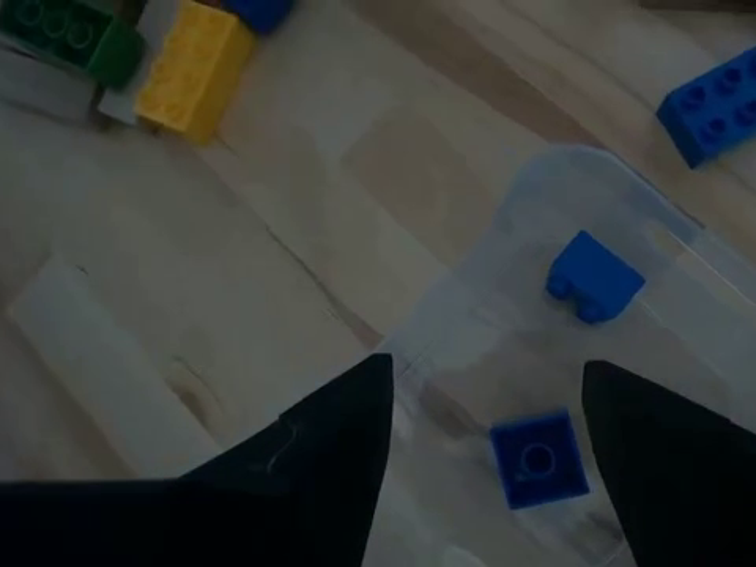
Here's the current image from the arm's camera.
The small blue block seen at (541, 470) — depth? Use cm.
20.2 centimeters
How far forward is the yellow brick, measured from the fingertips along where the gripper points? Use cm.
17.2 centimeters
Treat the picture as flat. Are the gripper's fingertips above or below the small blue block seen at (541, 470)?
above
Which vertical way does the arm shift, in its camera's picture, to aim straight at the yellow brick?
up
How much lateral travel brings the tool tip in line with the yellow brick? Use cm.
14.0 centimeters to the left
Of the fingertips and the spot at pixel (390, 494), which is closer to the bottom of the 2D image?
the spot at pixel (390, 494)
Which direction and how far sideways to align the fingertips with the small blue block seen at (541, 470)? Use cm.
2.7 centimeters to the right
